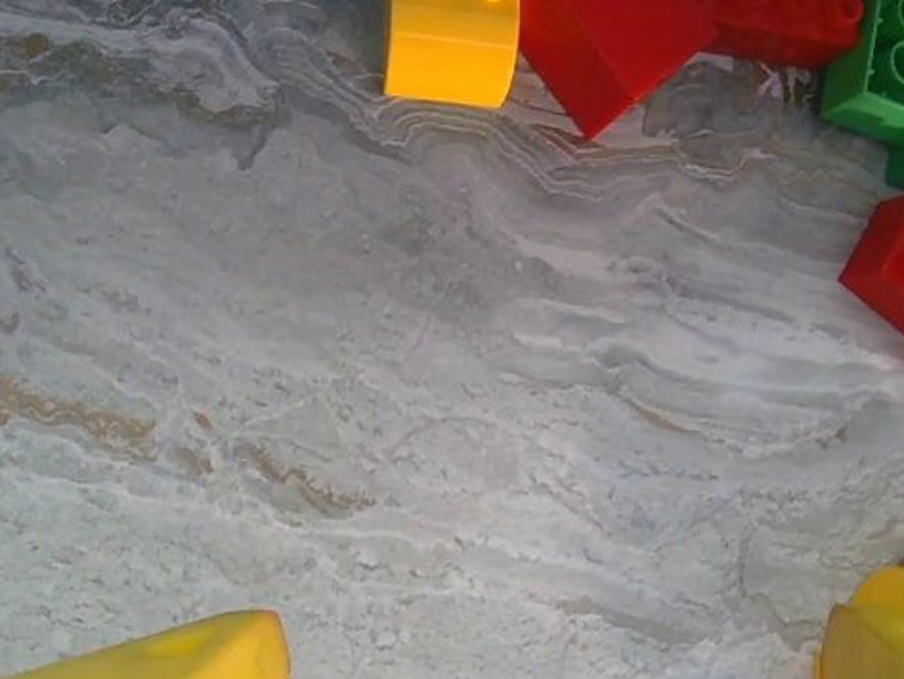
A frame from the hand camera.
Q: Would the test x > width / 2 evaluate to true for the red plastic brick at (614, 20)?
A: yes
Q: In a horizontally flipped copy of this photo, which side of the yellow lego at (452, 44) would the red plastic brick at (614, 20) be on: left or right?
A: left
